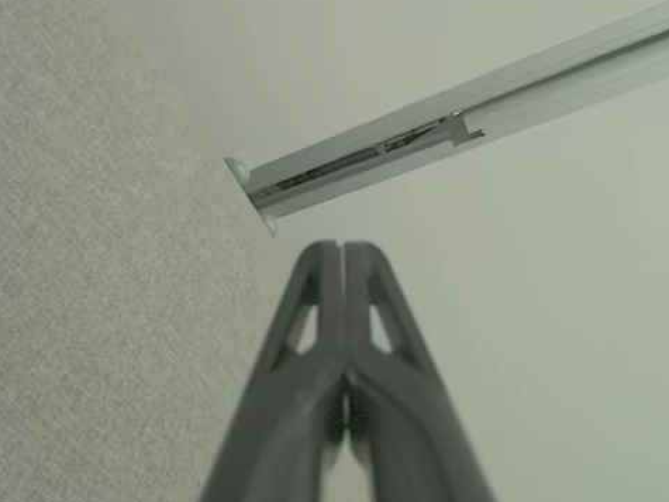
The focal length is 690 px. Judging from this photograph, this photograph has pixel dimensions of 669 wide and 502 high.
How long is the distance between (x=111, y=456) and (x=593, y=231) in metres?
0.689

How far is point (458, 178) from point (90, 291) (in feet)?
1.903

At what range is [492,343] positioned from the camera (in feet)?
2.970

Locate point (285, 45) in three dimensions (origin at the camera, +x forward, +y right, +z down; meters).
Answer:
(0.714, -0.051, -0.215)

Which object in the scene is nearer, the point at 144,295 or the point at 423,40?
the point at 144,295

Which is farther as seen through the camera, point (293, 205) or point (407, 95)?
point (293, 205)

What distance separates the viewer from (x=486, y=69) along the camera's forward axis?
2.346ft

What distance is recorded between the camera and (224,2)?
69.2 cm

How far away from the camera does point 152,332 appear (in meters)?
0.286

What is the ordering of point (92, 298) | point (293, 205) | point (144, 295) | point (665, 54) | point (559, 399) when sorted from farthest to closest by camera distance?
point (559, 399) > point (293, 205) > point (665, 54) > point (144, 295) > point (92, 298)

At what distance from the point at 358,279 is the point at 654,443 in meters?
1.031

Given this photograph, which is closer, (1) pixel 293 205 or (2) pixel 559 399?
(1) pixel 293 205

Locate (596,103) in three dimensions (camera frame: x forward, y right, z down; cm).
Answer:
(72.2, 28.3, -15.8)

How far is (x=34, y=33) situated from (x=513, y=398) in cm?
81.7

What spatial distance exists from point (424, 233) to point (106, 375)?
1.990 feet

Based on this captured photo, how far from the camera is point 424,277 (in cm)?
85.6

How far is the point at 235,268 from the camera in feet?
1.266

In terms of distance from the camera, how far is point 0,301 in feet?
0.717

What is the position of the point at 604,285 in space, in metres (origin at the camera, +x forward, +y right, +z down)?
(0.844, 0.336, 0.043)

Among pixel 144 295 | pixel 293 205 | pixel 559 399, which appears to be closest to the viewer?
pixel 144 295

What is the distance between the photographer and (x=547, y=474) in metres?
1.029

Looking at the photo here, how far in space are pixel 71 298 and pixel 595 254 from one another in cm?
70.3

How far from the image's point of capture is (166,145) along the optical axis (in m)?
0.369
